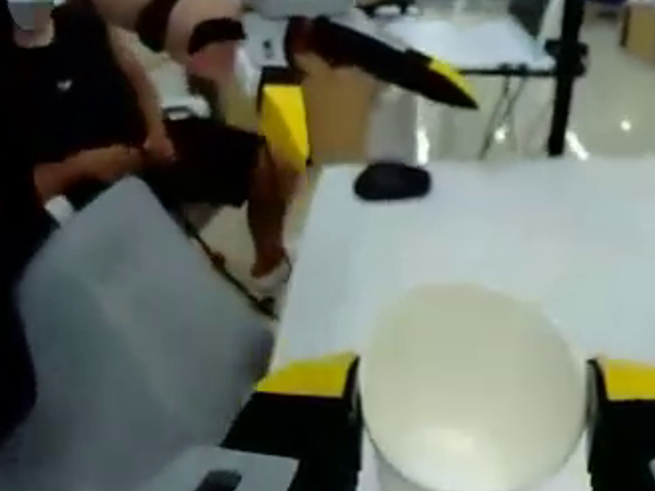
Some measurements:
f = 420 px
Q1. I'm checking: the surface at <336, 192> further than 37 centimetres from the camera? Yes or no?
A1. yes

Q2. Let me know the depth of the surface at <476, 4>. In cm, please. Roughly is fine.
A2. 459

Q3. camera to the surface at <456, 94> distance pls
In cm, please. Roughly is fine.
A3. 28

